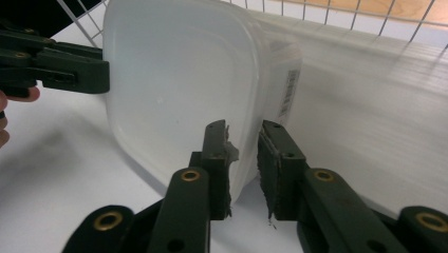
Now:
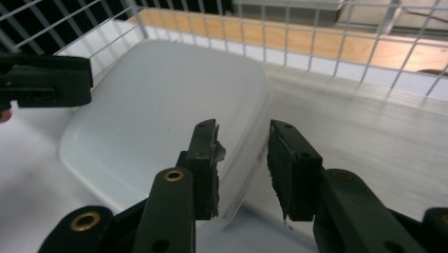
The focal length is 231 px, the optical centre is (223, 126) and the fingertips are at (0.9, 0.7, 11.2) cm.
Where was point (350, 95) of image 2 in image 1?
[395, 55]
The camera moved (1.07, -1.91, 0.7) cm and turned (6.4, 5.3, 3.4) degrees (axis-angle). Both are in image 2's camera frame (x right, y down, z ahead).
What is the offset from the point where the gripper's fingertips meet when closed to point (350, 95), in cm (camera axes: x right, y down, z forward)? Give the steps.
Same point in image 1: (395, 55)
Lens distortion: small
Corrected for the turn = (395, 55) rotated by (-6.4, -5.3, -3.4) degrees = (356, 77)
Disparity in y = 77 - 95 = -18 px
Pixels from centre = 77 - 126 = -49 px
Depth = (focal length * move down - pixels from centre * move ahead) / disparity = (231 * (-1.91) - (-49) * 0.7) / (-18) = (-441.21 - (-34.3)) / (-18) = -406.91 / (-18) = 22.6 cm
Right of the camera = (x - centre x) * depth / focal length = (350 - 223) * 22.6 / 231 = 12.4 cm
Down from the camera = (y - centre y) * depth / focal length = (95 - 126) * 22.6 / 231 = -3.0 cm
From the fingertips = (right, down, depth) - fingertips = (12.4, -3.0, 22.6) - (0.9, 0.7, 11.2) = (11.5, -3.7, 11.4) cm
If I closed now, would that point be between the fingertips? no
